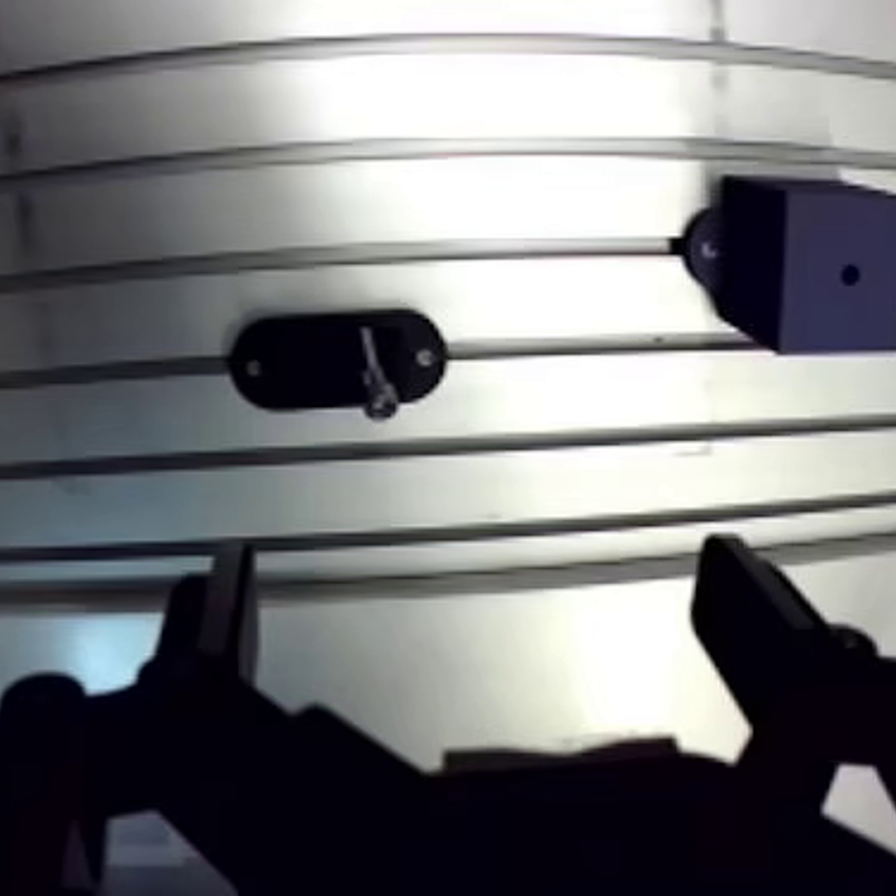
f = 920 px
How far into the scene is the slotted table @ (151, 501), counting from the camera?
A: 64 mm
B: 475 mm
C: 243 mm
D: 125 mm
B
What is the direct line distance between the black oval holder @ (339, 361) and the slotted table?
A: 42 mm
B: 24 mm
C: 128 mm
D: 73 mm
C
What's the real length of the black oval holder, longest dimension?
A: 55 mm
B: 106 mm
B
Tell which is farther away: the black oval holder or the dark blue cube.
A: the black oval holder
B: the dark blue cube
A
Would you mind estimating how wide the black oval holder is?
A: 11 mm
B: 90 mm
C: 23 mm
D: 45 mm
D
